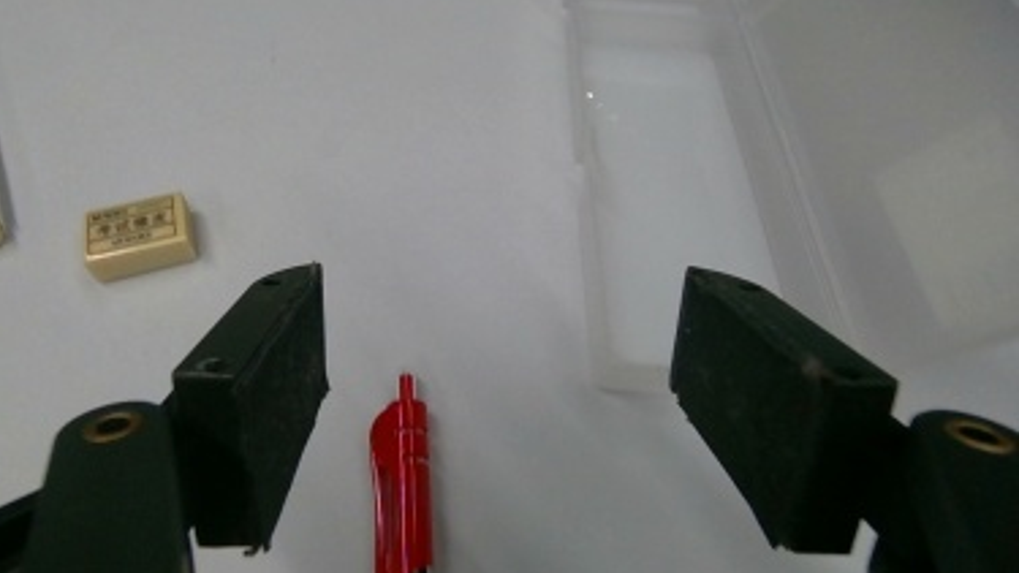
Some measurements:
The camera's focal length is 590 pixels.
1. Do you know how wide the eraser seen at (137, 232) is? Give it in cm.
2 centimetres.
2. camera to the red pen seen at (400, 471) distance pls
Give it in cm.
16 centimetres.
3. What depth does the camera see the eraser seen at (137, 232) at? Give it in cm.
19 centimetres.
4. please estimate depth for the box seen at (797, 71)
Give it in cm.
24 centimetres.
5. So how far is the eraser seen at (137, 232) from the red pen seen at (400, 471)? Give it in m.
0.12 metres.
